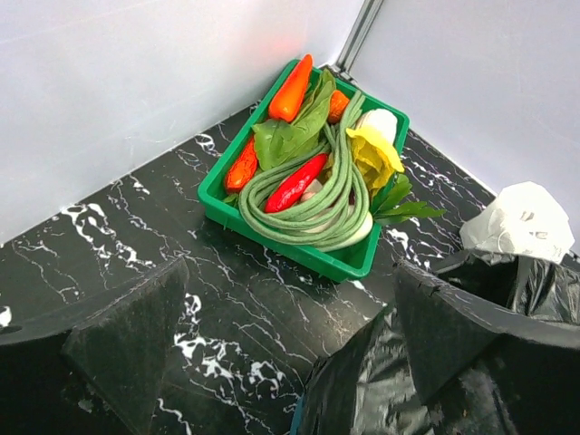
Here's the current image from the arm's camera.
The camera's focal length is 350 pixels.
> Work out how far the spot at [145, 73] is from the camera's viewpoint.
About 41 centimetres.
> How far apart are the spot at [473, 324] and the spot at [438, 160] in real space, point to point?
About 71 centimetres.
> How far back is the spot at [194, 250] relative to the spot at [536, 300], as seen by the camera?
About 24 centimetres.
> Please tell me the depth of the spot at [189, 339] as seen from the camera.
About 42 centimetres.
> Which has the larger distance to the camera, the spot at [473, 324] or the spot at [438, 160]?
The spot at [438, 160].
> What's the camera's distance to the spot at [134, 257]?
About 45 centimetres.
